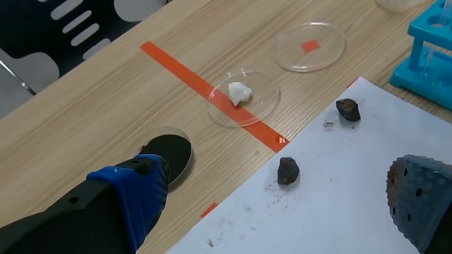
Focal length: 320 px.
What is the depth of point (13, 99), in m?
1.04
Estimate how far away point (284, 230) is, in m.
0.29
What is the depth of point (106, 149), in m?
0.40
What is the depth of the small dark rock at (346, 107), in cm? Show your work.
True size ≈ 2.3 cm
Opposite edges: (345, 99), (350, 120)
Size in pixels = √((350 − 345)² + (120 − 99)²) = 22 px
Depth = focal length × true size / size in pixels = 320 × 2.3 / 22 = 33.5 cm
